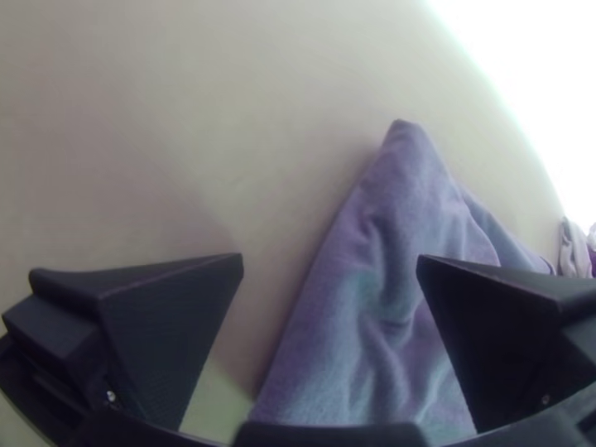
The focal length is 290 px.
1. what depth is the surface at [240, 216] at
Reply in plain English.
I'd say 0.116 m.
2. Which is farther from the spot the photo was taken from, the surface at [550, 98] or the surface at [304, 164]? Reply in plain English.
Farther: the surface at [550, 98]
3. Estimate the real-world distance between the surface at [240, 216] and the surface at [304, 164]. Reply in plain English.
Just about 0.039 m.
4. does the surface at [301, 353] exceed 0.2 m in distance from the camera
Yes or no?
no
5. Please tell me the depth of the surface at [473, 77] as seen from the camera. Reply in plain English.
It's about 0.224 m away.
6. Please tell me the depth of the surface at [396, 131] as seen from the camera. Reply in plain English.
Around 0.125 m.
7. Roughly how far is the surface at [301, 353] from the surface at [473, 77] in the actual scene? Reply in plain English.
~0.296 m
